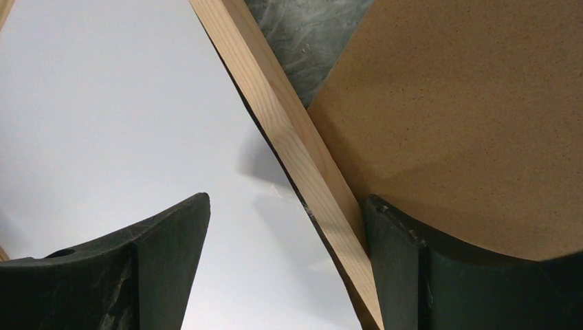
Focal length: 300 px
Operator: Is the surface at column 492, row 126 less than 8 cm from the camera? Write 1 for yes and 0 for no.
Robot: 0
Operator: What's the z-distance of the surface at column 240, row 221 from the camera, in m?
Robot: 0.194 m
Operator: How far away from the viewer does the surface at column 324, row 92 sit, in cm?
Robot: 14.3 cm
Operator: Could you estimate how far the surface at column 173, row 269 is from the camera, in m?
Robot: 0.106 m
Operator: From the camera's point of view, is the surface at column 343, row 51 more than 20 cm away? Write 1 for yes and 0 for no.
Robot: 0
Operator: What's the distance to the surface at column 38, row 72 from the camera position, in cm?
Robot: 22.7 cm
